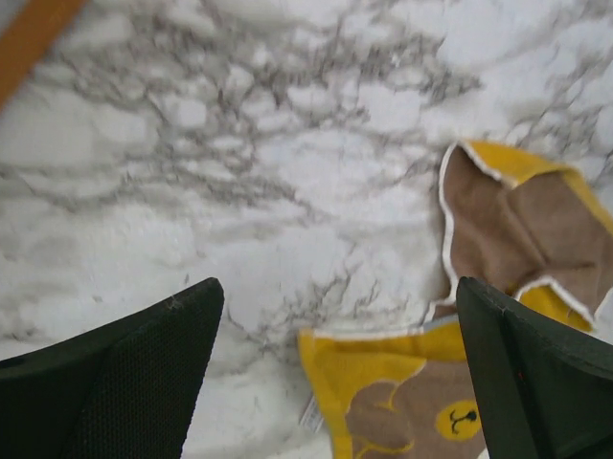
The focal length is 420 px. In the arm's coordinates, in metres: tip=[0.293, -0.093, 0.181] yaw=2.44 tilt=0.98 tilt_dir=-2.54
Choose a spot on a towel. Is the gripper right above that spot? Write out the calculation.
Towel: pixel (533, 239)
Spot straight below the gripper: (263, 271)
Offset right in the image ≈ 0.251 m
Offset up in the image ≈ 0.026 m
Image right, in the arm's axes = (cos(yaw), sin(yaw)) = (cos(2.44), sin(2.44)) = (-0.764, 0.645)
Image up, in the arm's axes = (-sin(yaw), cos(yaw)) = (-0.645, -0.764)
Move = offset right * image right + offset up * image up = 0.251 * (-0.764, 0.645) + 0.026 * (-0.645, -0.764) = (-0.209, 0.142) m
New position = tip + move = (0.293, -0.093) + (-0.209, 0.142) = (0.084, 0.049) m
Length of the move = sqrt((-0.209)^2 + 0.142^2) = 0.253 m
Lined up (within 0.02 m)? 0.253 >= 0.02, so no
